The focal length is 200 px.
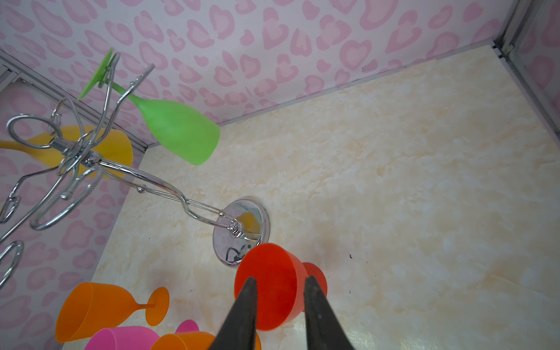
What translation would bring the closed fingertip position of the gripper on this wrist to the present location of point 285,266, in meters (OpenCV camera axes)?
(0.009, 0.051, 0.141)

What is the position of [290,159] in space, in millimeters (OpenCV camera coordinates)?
(31, -39, 496)

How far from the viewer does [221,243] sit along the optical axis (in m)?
0.452

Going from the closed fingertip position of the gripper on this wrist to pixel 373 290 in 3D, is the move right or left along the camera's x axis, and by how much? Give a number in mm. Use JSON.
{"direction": "right", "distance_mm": 155}

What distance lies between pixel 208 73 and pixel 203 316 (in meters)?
0.574

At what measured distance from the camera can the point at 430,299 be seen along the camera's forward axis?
283mm

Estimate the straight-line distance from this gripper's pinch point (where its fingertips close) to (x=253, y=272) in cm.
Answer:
17.2

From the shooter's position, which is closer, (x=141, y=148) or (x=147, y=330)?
(x=147, y=330)

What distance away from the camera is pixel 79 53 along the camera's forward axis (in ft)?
1.778

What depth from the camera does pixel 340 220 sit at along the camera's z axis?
38.2 centimetres

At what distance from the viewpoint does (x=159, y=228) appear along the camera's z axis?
59.2 centimetres

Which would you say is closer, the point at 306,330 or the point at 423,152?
the point at 306,330

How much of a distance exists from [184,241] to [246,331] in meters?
0.535

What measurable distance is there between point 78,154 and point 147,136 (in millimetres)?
724

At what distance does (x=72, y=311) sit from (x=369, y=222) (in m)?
0.573

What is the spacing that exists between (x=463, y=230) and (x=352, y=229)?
160mm

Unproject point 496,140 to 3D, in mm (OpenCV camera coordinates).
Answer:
(370, -57, 332)

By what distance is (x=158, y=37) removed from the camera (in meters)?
0.490

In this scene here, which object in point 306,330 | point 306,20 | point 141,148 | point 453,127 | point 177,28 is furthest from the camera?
point 141,148

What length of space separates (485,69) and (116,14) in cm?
80.5

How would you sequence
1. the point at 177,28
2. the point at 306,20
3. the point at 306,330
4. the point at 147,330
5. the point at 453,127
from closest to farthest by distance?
the point at 306,330
the point at 147,330
the point at 453,127
the point at 306,20
the point at 177,28

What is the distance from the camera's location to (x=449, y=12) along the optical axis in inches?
15.61

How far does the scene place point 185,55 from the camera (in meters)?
0.522

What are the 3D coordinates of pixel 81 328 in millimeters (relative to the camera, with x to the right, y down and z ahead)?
(-327, 238, 325)

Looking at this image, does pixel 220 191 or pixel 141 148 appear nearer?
pixel 220 191

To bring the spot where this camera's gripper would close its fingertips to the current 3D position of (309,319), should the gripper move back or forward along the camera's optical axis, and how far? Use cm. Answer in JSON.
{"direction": "back", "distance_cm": 2.2}

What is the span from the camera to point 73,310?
0.365 metres
